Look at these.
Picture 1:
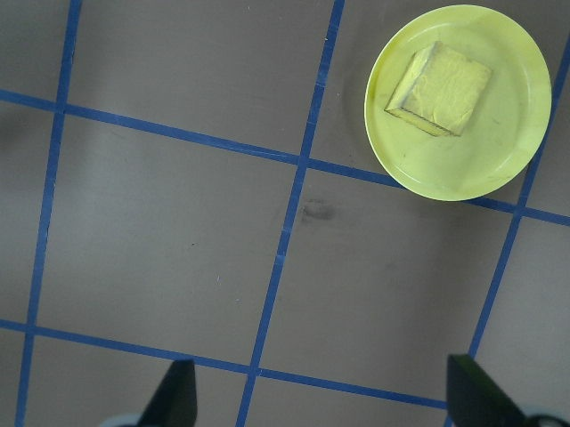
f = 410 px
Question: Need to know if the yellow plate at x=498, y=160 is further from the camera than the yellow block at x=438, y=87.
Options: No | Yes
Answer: Yes

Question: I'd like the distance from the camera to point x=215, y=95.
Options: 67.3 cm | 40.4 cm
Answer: 40.4 cm

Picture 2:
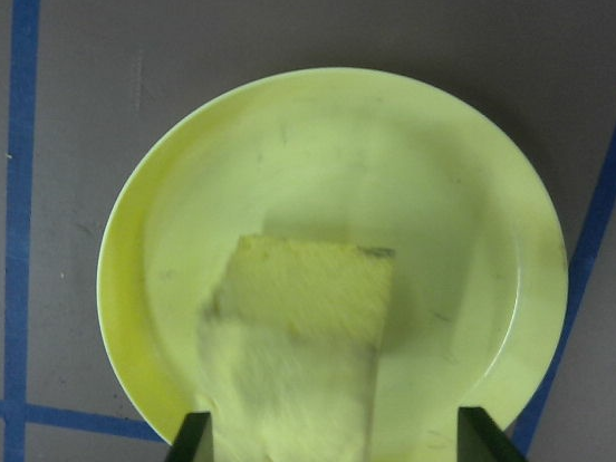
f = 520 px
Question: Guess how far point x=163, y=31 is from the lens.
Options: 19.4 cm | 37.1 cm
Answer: 19.4 cm

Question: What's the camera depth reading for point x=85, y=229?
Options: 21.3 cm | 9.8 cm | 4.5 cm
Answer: 21.3 cm

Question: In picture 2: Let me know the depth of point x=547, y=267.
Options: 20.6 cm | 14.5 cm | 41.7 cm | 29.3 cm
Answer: 20.6 cm

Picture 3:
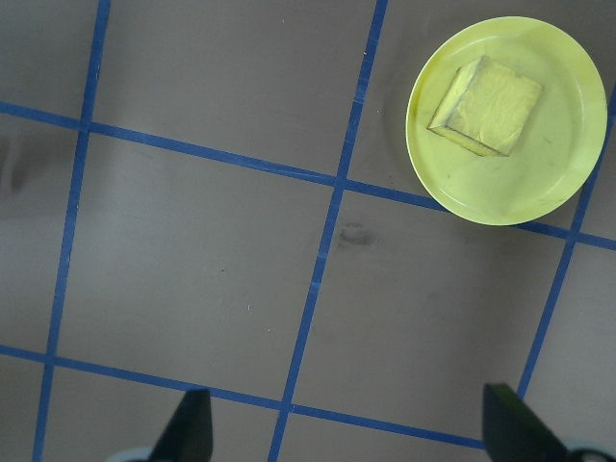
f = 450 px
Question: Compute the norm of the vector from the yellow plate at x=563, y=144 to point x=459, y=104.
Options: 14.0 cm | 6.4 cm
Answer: 14.0 cm

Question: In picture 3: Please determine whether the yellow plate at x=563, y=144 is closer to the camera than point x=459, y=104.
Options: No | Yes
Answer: No

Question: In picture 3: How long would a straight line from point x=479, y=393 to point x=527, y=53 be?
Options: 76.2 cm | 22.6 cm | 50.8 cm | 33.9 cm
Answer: 33.9 cm

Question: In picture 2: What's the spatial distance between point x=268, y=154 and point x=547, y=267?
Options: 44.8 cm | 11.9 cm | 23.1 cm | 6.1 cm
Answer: 11.9 cm

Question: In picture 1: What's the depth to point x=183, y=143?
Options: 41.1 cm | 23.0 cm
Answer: 41.1 cm

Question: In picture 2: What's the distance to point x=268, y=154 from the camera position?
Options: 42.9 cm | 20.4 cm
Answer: 20.4 cm

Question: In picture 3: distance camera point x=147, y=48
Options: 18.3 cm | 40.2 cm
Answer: 40.2 cm

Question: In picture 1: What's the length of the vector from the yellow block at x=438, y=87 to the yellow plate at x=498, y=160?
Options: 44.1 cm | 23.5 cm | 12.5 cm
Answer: 12.5 cm

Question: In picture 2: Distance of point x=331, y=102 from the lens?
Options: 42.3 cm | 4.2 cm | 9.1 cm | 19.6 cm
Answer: 19.6 cm

